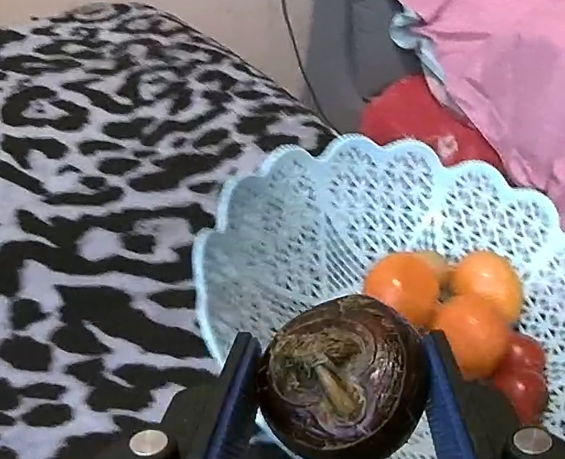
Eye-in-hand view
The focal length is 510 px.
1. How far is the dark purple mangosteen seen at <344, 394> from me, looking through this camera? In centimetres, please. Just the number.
10.6
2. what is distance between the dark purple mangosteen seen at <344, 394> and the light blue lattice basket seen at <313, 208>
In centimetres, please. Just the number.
17.0
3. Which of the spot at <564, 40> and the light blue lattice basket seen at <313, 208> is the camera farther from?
spot at <564, 40>
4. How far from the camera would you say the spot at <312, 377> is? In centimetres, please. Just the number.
10.9
